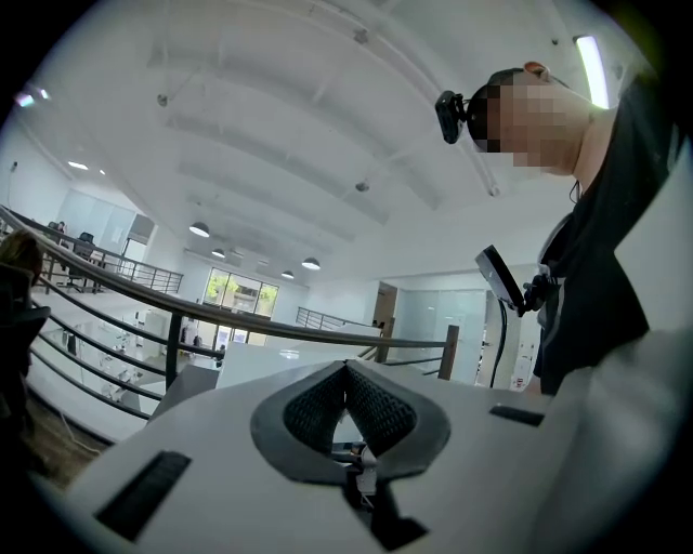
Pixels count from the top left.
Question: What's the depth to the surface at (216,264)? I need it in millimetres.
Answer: About 6967 mm.

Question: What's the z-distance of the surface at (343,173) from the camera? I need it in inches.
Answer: About 127.1 in.

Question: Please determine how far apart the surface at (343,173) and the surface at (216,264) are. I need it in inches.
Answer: About 303.2 in.

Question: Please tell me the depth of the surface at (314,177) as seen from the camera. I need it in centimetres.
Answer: About 342.9 cm.

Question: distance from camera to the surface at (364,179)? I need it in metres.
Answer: About 3.269 m.

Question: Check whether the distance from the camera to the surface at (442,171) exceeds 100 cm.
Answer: Yep.

